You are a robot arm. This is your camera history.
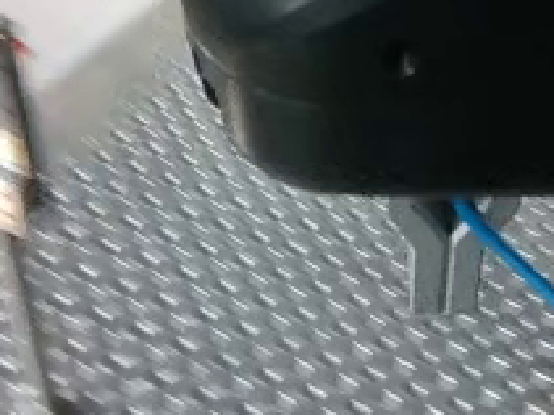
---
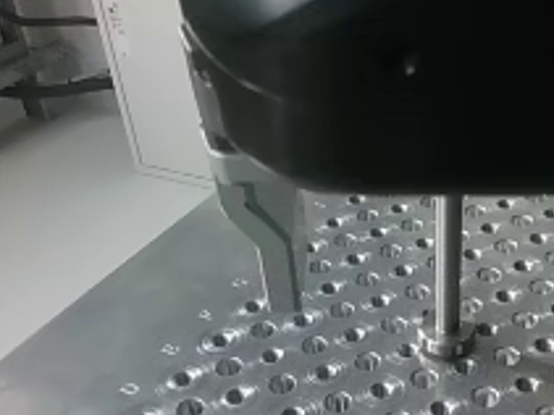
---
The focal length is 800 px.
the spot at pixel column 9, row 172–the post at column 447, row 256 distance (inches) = 70
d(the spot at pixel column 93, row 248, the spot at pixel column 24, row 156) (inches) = 18
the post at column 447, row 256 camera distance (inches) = 9
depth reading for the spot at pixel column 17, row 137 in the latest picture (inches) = 80
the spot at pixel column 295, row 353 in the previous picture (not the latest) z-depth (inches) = 14
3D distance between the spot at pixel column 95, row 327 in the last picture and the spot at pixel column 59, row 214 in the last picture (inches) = 58
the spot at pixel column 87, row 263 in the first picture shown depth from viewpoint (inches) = 15
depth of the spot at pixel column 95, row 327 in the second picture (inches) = 11
